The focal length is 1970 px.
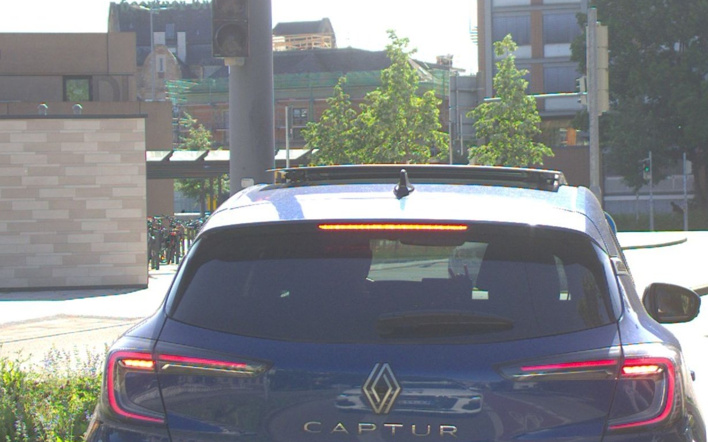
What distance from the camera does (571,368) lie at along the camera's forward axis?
4976 mm

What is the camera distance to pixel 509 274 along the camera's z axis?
5.27m

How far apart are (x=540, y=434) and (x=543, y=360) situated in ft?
0.63

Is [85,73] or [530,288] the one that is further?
[85,73]

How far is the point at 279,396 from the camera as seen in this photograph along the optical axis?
500cm

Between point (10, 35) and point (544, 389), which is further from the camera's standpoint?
point (10, 35)

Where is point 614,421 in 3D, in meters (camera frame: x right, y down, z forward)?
(0.66, 0.50, 4.96)

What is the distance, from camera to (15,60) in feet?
228

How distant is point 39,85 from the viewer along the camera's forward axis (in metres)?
69.8

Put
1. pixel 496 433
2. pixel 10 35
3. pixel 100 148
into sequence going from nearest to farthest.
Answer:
1. pixel 496 433
2. pixel 100 148
3. pixel 10 35

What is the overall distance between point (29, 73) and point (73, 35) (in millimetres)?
2054

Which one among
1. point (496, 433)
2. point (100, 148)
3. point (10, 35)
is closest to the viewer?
point (496, 433)

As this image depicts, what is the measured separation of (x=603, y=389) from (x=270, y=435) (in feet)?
2.79

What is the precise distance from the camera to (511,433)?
4945mm

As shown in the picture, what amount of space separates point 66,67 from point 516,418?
6612 centimetres

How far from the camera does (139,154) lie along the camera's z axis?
3268cm

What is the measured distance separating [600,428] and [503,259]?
0.52 metres

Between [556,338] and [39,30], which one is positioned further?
[39,30]

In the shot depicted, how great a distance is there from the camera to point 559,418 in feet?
16.2

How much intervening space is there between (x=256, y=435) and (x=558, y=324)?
82 centimetres

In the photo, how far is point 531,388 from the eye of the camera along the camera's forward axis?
491 centimetres

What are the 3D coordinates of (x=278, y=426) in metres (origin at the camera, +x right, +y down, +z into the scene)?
(-0.19, 0.52, 4.97)

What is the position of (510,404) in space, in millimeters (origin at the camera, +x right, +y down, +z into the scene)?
(392, 457, 4930)
